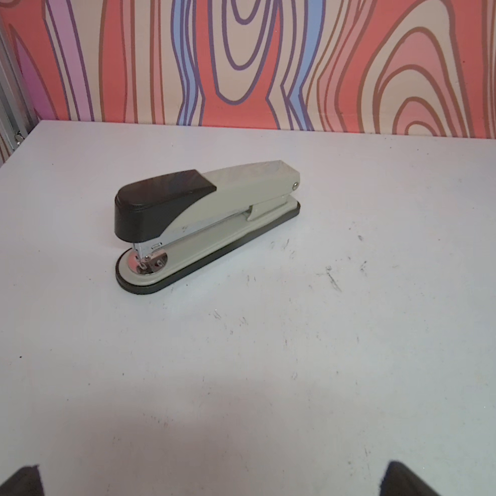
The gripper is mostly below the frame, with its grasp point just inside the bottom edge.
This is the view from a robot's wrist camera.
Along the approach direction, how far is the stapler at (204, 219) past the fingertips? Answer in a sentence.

Moving straight along its axis, the tool tip reaches the level of the stapler at (204, 219) after 6.4 inches.

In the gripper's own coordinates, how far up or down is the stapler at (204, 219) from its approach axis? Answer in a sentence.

In the gripper's own frame, the vertical correction needed to align with the stapler at (204, 219) is 1.2 inches up.

